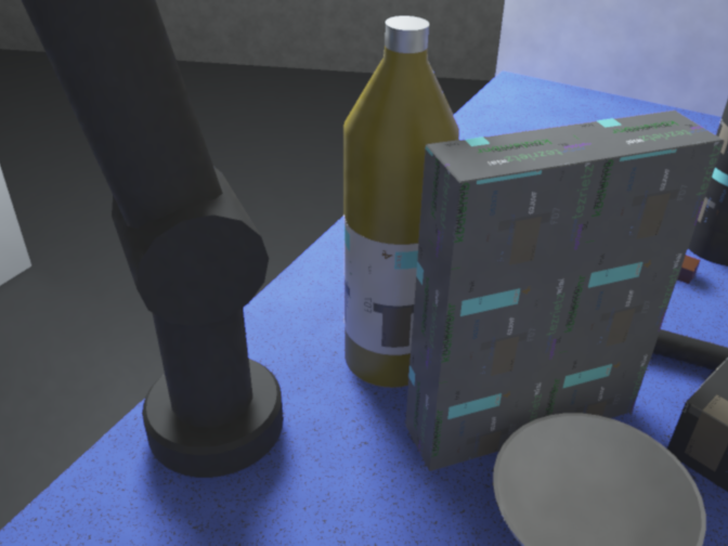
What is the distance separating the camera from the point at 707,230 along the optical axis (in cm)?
80.2

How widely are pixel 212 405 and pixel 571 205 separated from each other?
300 millimetres

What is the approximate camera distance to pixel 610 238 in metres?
0.490

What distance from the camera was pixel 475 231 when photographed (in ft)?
1.458

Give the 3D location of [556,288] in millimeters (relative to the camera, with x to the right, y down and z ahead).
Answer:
(134, 11, 500)

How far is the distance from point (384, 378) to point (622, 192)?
0.275 meters

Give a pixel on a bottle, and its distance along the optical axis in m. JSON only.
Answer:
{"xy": [388, 200], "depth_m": 0.536}

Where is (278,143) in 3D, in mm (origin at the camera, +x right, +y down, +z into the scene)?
(-331, -507, 2846)

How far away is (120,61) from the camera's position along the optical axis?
1.265ft

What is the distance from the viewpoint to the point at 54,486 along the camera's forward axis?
1.843ft

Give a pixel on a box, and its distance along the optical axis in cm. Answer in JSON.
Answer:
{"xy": [546, 273], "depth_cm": 48.8}

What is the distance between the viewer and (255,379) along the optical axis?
0.607 meters

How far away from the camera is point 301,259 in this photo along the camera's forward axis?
0.808 meters

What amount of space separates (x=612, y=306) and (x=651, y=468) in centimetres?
13.0

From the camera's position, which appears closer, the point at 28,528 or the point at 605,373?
the point at 28,528

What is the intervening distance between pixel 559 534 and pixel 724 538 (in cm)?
12.5

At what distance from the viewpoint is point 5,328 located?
1944 millimetres
